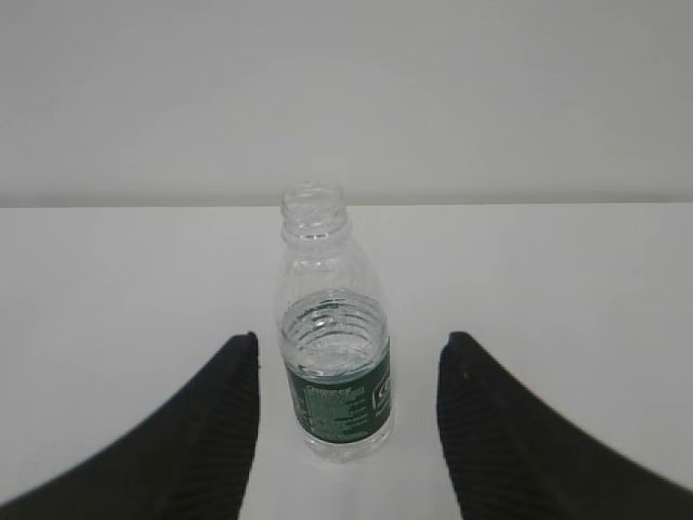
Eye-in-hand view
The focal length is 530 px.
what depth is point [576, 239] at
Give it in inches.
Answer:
Approx. 18.2 inches
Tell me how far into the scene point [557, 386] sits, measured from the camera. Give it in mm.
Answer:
Approx. 351 millimetres
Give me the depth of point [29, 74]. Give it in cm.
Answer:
Approx. 46.6 centimetres
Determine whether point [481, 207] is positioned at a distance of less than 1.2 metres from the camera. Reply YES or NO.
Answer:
YES
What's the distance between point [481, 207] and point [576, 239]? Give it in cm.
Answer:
Approx. 8.9 centimetres
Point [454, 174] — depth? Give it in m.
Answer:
Approx. 0.511 metres
